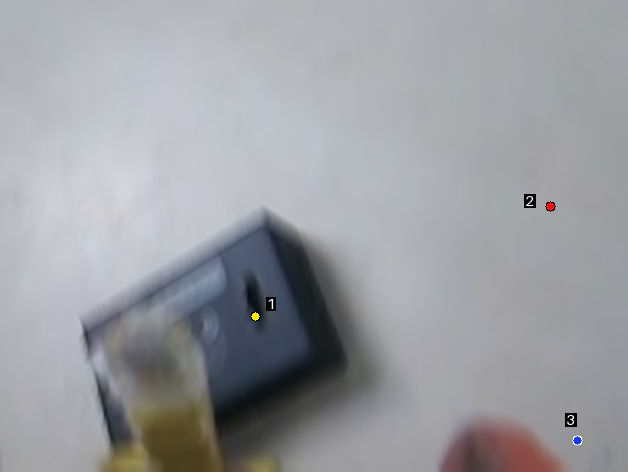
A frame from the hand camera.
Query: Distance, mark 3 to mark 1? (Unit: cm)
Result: around 10 cm
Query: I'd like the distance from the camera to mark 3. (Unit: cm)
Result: around 29 cm
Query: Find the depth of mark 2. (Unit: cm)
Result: around 31 cm
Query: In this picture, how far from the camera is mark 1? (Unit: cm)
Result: around 32 cm
